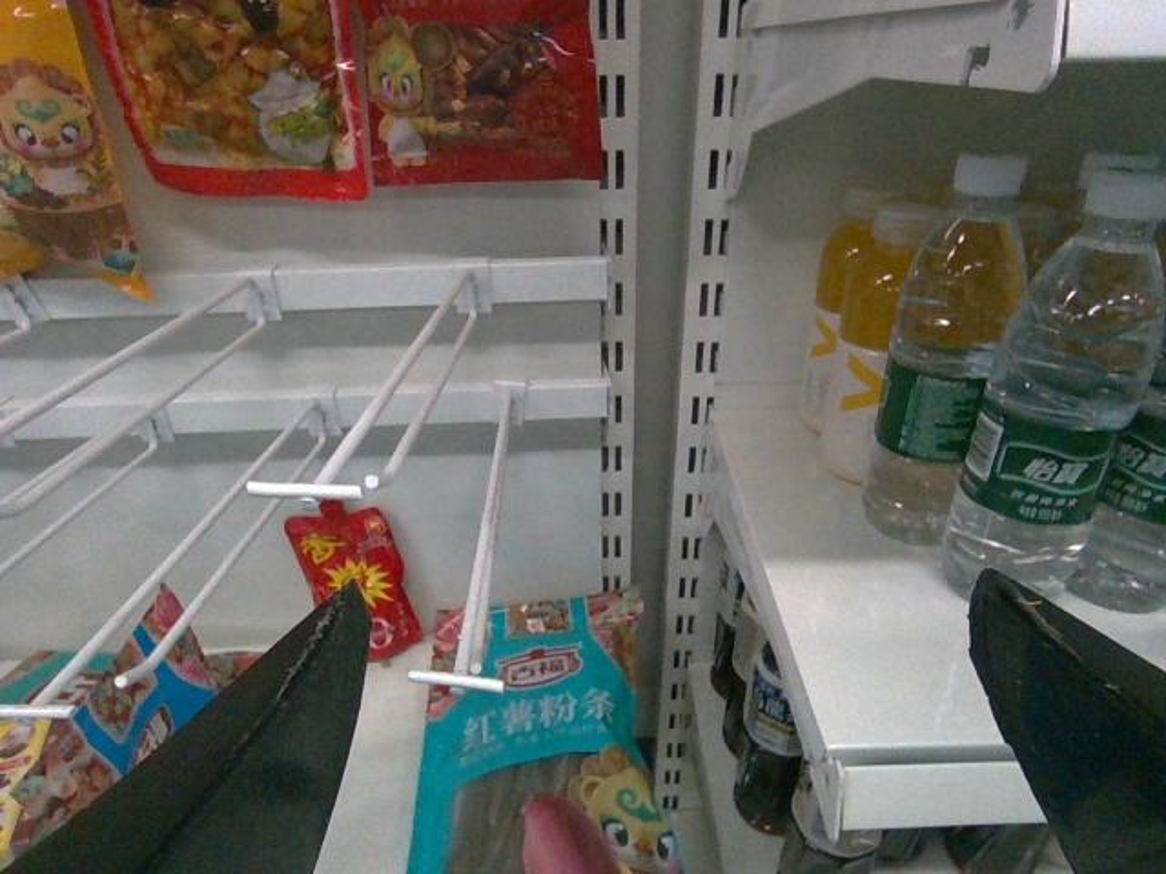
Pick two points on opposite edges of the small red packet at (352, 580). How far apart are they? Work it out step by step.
Actual size ≈ 8.5 cm
Edge pixels: (314, 596), (401, 560)
Size in pixels = √((401 − 314)² + (596 − 560)²) = 94 px
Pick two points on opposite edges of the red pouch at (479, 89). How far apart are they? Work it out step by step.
Actual size ≈ 13.7 cm
Edge pixels: (369, 93), (597, 86)
Size in pixels = √((597 − 369)² + (93 − 86)²) = 228 px
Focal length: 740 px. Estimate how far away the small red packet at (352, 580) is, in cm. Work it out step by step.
Distance from the camera = focal length × actual size / size in pixels = 740 × 8.5 / 94 = 66.9 cm
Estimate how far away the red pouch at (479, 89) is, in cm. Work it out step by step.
Distance from the camera = focal length × actual size / size in pixels = 740 × 13.7 / 228 = 44.5 cm
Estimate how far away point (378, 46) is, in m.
0.427
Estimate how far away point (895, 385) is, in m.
0.412
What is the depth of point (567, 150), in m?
0.446
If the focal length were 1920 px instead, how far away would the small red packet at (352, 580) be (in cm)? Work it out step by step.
Distance from the camera = focal length × actual size / size in pixels = 1920 × 8.5 / 94 = 173.6 cm
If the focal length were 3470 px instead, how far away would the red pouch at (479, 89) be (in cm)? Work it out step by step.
Distance from the camera = focal length × actual size / size in pixels = 3470 × 13.7 / 228 = 208.5 cm
